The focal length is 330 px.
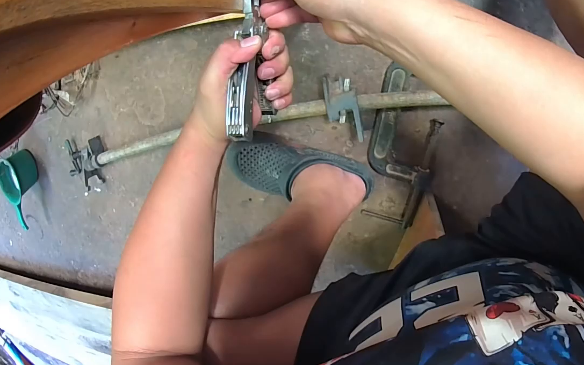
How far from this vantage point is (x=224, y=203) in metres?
0.75

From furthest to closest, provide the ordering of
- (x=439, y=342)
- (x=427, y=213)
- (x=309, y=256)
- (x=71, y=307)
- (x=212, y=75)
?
(x=71, y=307) → (x=427, y=213) → (x=309, y=256) → (x=212, y=75) → (x=439, y=342)

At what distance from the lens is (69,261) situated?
3.469ft

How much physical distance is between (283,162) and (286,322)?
30.8 cm

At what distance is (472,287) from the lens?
23.2 cm

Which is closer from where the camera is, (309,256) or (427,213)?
(309,256)

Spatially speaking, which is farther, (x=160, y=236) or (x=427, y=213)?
(x=427, y=213)

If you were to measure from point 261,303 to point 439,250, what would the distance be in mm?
238

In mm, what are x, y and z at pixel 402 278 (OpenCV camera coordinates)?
(135, 118, 380)

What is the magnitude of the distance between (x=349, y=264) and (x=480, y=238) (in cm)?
42.0

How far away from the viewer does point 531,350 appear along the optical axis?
118 mm

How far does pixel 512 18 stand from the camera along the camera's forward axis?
442 mm

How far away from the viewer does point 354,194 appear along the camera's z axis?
22.70 inches

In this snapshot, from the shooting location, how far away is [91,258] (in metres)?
0.98

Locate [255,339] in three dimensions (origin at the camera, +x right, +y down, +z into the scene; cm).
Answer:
(-4.6, 16.9, 33.4)

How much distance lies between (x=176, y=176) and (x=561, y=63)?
0.32 metres

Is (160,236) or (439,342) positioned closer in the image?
(439,342)

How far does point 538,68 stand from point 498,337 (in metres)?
0.18

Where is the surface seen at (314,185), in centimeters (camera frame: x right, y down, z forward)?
(3.7, 0.5, 55.2)

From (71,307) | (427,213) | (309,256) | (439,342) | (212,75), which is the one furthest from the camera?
(71,307)

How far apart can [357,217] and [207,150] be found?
46.0 centimetres

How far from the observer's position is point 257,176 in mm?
633

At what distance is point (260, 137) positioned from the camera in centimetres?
65.6
